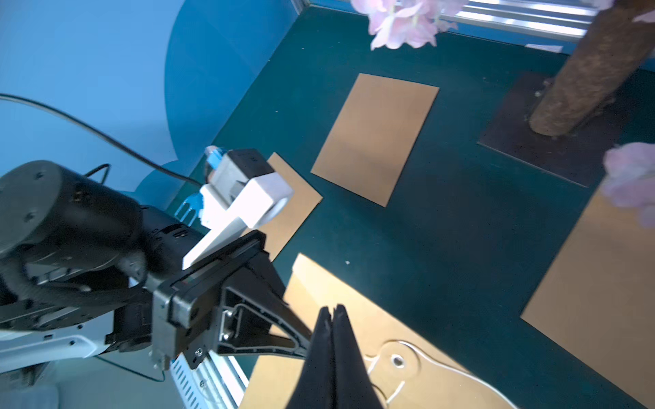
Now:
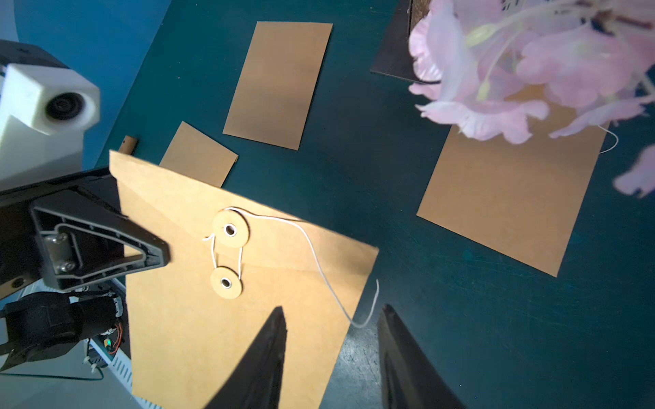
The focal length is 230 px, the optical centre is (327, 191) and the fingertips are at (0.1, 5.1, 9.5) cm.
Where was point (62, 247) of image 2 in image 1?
[230, 319]
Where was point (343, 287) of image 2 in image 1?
out of view
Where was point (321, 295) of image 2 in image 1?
out of view
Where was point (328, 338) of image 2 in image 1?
out of view
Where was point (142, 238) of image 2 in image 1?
[299, 330]
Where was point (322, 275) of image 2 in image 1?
out of view
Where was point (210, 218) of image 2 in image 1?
[377, 341]
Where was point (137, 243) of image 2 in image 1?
[294, 334]
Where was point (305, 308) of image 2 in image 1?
out of view
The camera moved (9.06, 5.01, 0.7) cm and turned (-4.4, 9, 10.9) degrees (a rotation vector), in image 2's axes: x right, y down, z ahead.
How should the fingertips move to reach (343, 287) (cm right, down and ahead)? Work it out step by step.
In image 1: out of view, so can't triangulate
Estimated depth: about 13.1 cm
Right of the camera: about 0.9 cm
Down from the camera: about 5.1 cm
From the fingertips = (right, down, depth) - fingertips = (0.9, 5.1, 13.1) - (0.1, 5.1, 9.5) = (0.8, 0.0, 3.6) cm
If I closed now, would that point be between the fingertips? no
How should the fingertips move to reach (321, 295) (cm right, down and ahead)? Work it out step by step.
In image 1: out of view, so can't triangulate
Estimated depth: about 13.7 cm
Right of the camera: about -0.4 cm
Down from the camera: about 5.8 cm
From the fingertips = (right, down, depth) - fingertips = (-0.4, 5.8, 13.7) - (0.1, 5.1, 9.5) = (-0.5, 0.7, 4.2) cm
If I closed now, would that point be between the fingertips? no
